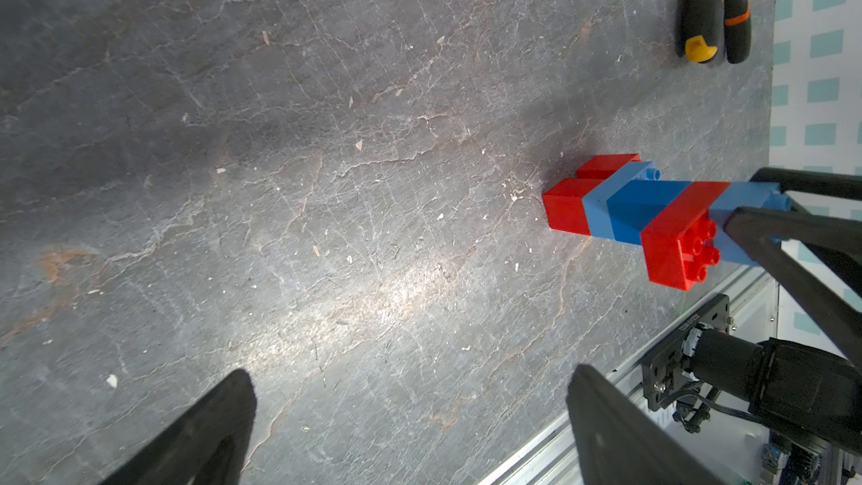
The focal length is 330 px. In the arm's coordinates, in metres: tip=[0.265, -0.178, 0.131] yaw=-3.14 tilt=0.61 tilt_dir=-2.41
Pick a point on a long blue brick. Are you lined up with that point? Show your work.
Long blue brick: at (745, 194)
Spot straight below the gripper: (316, 280)
Error right in the image ≈ 0.209 m
Error up in the image ≈ 0.049 m
Image right, in the arm's axes = (cos(yaw), sin(yaw)) = (cos(-3.14), sin(-3.14)) = (-1.000, -0.002)
Image up, in the arm's axes = (-sin(yaw), cos(yaw)) = (0.002, -1.000)
Move = error right · image right + error up · image up = 0.209 · (-1.000, -0.002) + 0.049 · (0.002, -1.000) = (-0.209, -0.049) m
New position = tip + move = (0.265, -0.178) + (-0.209, -0.049) = (0.056, -0.227) m
Distance to move = √((-0.209)² + (-0.049)²) = 0.215 m
Lined up (within 0.02 m)? 0.215 ≥ 0.02, so no
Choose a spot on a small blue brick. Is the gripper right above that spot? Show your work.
Small blue brick: at (631, 171)
Spot straight below the gripper: (316, 280)
Error right in the image ≈ 0.233 m
Error up in the image ≈ 0.062 m
Image right, in the arm's axes = (cos(yaw), sin(yaw)) = (cos(-3.14), sin(-3.14)) = (-1.000, -0.002)
Image up, in the arm's axes = (-sin(yaw), cos(yaw)) = (0.002, -1.000)
Move = error right · image right + error up · image up = 0.233 · (-1.000, -0.002) + 0.062 · (0.002, -1.000) = (-0.233, -0.062) m
New position = tip + move = (0.265, -0.178) + (-0.233, -0.062) = (0.032, -0.240) m
Distance to move = √((-0.233)² + (-0.062)²) = 0.241 m
Lined up (within 0.02 m)? 0.241 ≥ 0.02, so no
